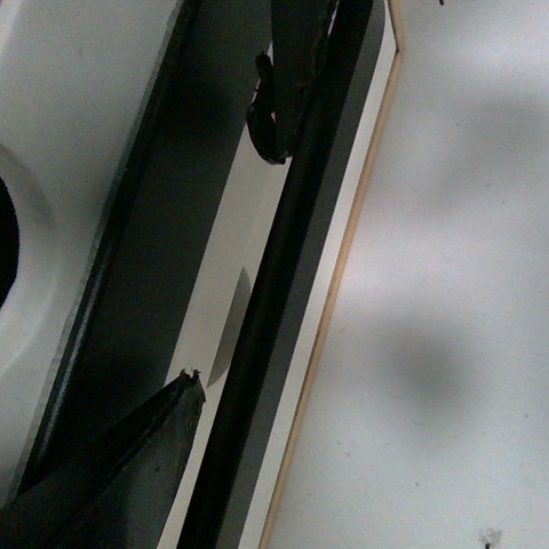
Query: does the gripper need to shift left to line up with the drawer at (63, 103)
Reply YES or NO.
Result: YES
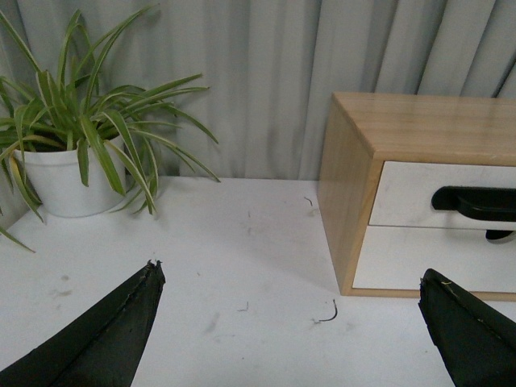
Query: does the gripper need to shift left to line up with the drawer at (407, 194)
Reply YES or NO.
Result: NO
